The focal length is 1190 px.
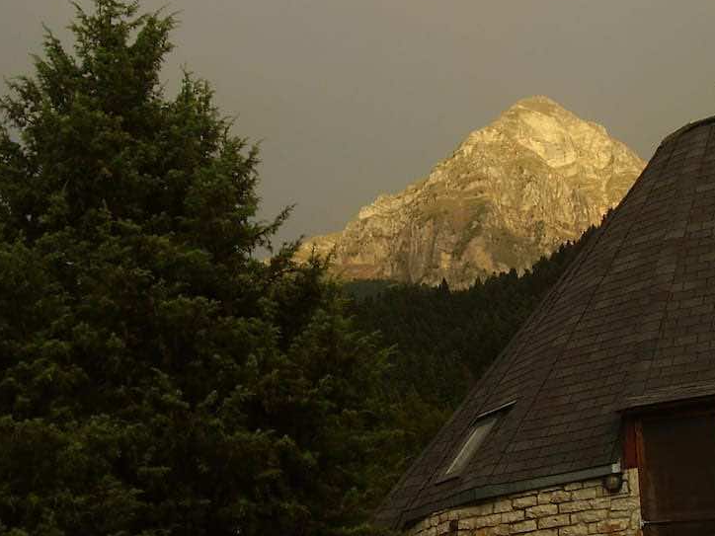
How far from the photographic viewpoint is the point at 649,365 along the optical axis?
14.7 m

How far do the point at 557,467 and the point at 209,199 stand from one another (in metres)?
5.24

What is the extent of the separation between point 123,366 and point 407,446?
2542cm

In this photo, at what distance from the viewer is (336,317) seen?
12.2 m

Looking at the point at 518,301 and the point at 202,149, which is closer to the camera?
the point at 202,149

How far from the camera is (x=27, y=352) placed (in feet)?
37.0

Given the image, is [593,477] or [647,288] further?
[647,288]

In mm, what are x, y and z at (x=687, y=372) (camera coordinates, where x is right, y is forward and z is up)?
(3930, 14045, -1250)

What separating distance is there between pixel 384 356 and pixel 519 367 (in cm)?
546

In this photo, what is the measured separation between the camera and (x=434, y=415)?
37.0 metres

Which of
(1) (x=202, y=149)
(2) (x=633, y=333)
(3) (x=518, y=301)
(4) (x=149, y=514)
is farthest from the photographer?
(3) (x=518, y=301)

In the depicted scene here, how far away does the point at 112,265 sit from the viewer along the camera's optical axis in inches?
451

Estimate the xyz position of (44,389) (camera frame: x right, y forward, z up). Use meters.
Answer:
(-2.87, 11.27, -1.11)

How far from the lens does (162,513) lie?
36.6 ft

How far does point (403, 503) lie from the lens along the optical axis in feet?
59.0

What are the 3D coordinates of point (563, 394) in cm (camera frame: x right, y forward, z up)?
(268, 1548, -165)

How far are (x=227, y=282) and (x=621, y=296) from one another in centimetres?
675

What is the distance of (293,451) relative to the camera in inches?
453

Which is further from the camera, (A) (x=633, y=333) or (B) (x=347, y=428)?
(A) (x=633, y=333)

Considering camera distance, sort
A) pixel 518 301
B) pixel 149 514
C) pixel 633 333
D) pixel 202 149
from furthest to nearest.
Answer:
pixel 518 301, pixel 633 333, pixel 202 149, pixel 149 514

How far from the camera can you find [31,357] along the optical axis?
37.4 feet

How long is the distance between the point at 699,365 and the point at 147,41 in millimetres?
7408

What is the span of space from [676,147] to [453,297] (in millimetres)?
41954
